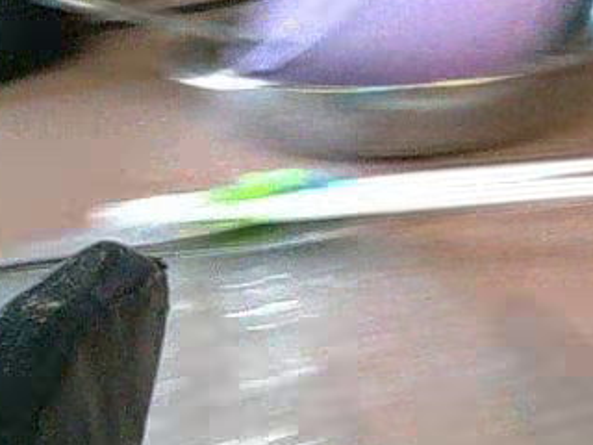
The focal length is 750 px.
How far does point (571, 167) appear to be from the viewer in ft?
0.694

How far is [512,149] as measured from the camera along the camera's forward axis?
0.227 m

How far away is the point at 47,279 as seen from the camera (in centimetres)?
8.5

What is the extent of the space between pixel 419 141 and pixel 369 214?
3.1 centimetres

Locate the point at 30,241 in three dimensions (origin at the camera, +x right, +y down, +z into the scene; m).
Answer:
(-0.078, 0.006, 0.229)

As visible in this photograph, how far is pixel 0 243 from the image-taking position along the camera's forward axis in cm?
23.2

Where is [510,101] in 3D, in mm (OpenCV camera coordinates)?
(63, -36, 215)

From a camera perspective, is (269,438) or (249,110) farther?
(249,110)

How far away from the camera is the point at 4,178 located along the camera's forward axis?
28.4 cm

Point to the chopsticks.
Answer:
(449,182)

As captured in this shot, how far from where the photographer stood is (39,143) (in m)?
0.316

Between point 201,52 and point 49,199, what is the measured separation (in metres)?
0.078

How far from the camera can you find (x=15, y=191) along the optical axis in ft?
0.887

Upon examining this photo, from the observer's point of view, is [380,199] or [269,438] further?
[380,199]

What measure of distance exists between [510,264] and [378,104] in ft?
0.214

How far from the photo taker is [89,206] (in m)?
0.247

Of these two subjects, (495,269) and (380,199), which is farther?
(380,199)

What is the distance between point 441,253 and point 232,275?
0.173 feet
